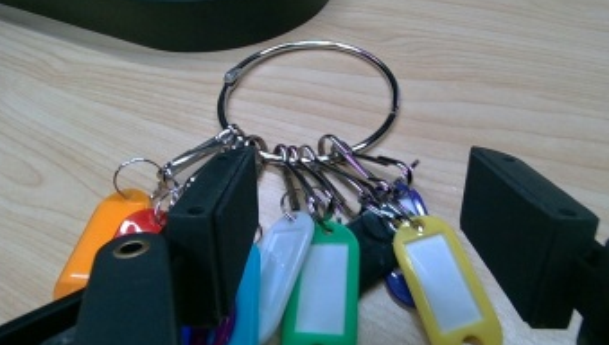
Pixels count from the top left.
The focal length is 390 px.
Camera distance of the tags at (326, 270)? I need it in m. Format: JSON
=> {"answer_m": 0.123}
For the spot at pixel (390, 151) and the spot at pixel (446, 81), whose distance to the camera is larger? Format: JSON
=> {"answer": "spot at pixel (446, 81)"}
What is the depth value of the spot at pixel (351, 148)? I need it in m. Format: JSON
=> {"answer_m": 0.154}
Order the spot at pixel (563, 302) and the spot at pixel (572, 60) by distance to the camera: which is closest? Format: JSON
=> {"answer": "spot at pixel (563, 302)"}
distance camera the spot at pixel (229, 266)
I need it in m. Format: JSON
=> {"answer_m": 0.074}
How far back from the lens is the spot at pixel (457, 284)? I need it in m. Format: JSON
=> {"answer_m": 0.117}
